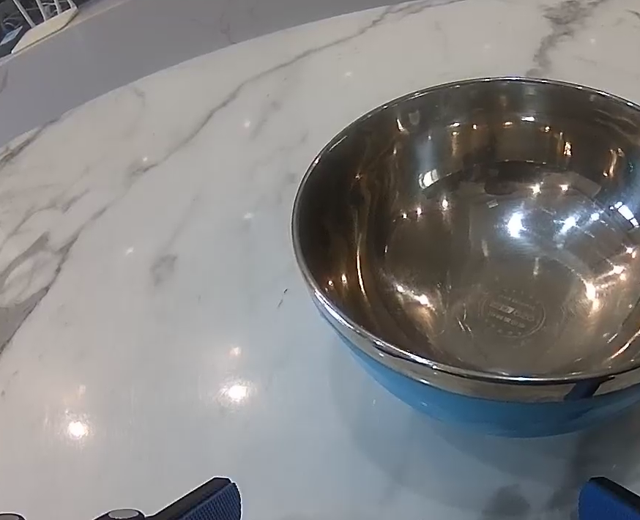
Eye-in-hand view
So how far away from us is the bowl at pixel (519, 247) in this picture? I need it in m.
roughly 0.180 m

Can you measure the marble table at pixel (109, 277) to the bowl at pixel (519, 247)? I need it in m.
roughly 0.210 m

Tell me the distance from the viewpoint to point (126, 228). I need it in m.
roughly 0.309 m

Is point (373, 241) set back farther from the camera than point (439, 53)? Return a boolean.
false

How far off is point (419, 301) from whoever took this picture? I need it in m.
roughly 0.170 m

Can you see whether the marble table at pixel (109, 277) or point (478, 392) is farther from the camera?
the marble table at pixel (109, 277)

